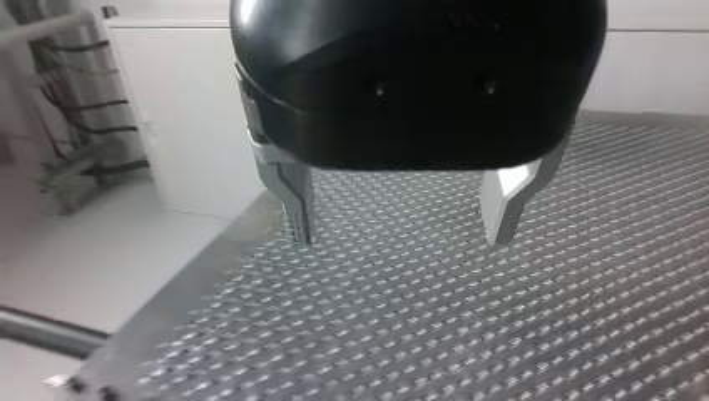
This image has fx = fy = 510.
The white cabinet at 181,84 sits 174.4 cm from the camera.
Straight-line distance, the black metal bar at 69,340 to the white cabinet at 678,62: 126.0 cm.
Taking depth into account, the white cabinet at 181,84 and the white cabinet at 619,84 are 134.4 cm apart.
